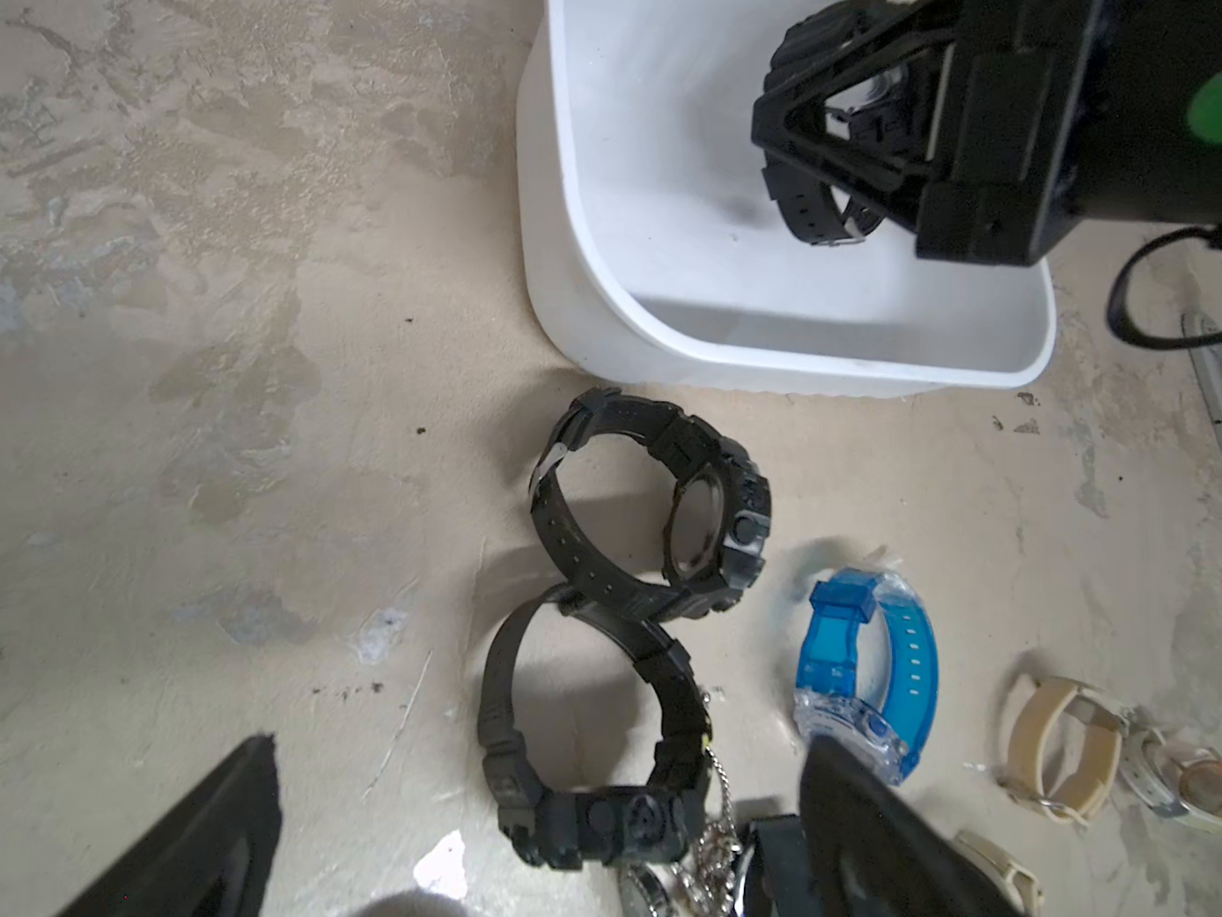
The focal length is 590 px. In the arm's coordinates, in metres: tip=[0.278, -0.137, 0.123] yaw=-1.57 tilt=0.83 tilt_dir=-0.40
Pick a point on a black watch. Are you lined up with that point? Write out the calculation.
Black watch: pixel (715, 557)
Where the gripper would land if it went straight down: (414, 685)
Error right in the picture ≈ 0.085 m
Error up in the picture ≈ 0.036 m
Picture right, in the arm's axes = (cos(yaw), sin(yaw)) = (cos(-1.57), sin(-1.57)) = (0.001, -1.000)
Picture up, in the arm's axes = (-sin(yaw), cos(yaw)) = (1.000, 0.001)
Move = error right × picture right + error up × picture up = 0.085 × (0.001, -1.000) + 0.036 × (1.000, 0.001) = (0.036, -0.085) m
Goal = tip + move = (0.278, -0.137) + (0.036, -0.085) = (0.314, -0.222) m
Length of the move = √(0.036² + (-0.085)²) = 0.092 m
Lined up (within 0.02 m)? 0.092 ≥ 0.02, so no
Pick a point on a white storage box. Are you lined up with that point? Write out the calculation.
White storage box: pixel (680, 289)
Where the gripper would land if it went straight down: (414, 685)
Error right in the picture ≈ 0.107 m
Error up in the picture ≈ 0.148 m
Picture right, in the arm's axes = (cos(yaw), sin(yaw)) = (cos(-1.57), sin(-1.57)) = (0.001, -1.000)
Picture up, in the arm's axes = (-sin(yaw), cos(yaw)) = (1.000, 0.001)
Move = error right × picture right + error up × picture up = 0.107 × (0.001, -1.000) + 0.148 × (1.000, 0.001) = (0.148, -0.107) m
Goal = tip + move = (0.278, -0.137) + (0.148, -0.107) = (0.426, -0.244) m
Length of the move = √(0.148² + (-0.107)²) = 0.183 m
Lined up (within 0.02 m)? 0.183 ≥ 0.02, so no
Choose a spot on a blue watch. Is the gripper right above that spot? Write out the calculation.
Blue watch: pixel (885, 733)
Where the gripper would land if it went straight down: (414, 685)
Error right in the picture ≈ 0.163 m
Error up in the picture ≈ -0.019 m
Picture right, in the arm's axes = (cos(yaw), sin(yaw)) = (cos(-1.57), sin(-1.57)) = (0.001, -1.000)
Picture up, in the arm's axes = (-sin(yaw), cos(yaw)) = (1.000, 0.001)
Move = error right × picture right + error up × picture up = 0.163 × (0.001, -1.000) + (-0.019) × (1.000, 0.001) = (-0.019, -0.163) m
Goal = tip + move = (0.278, -0.137) + (-0.019, -0.163) = (0.259, -0.300) m
Length of the move = √((-0.019)² + (-0.163)²) = 0.164 m
Lined up (within 0.02 m)? 0.164 ≥ 0.02, so no
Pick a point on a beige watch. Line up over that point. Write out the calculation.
Beige watch: pixel (1073, 802)
Where the gripper would land if it went straight down: (414, 685)
Error right in the picture ≈ 0.308 m
Error up in the picture ≈ -0.061 m
Picture right, in the arm's axes = (cos(yaw), sin(yaw)) = (cos(-1.57), sin(-1.57)) = (0.001, -1.000)
Picture up, in the arm's axes = (-sin(yaw), cos(yaw)) = (1.000, 0.001)
Move = error right × picture right + error up × picture up = 0.308 × (0.001, -1.000) + (-0.061) × (1.000, 0.001) = (-0.061, -0.308) m
Goal = tip + move = (0.278, -0.137) + (-0.061, -0.308) = (0.217, -0.445) m
Length of the move = √((-0.061)² + (-0.308)²) = 0.314 m
Lined up to begin with (within 0.02 m)? 0.314 ≥ 0.02, so no
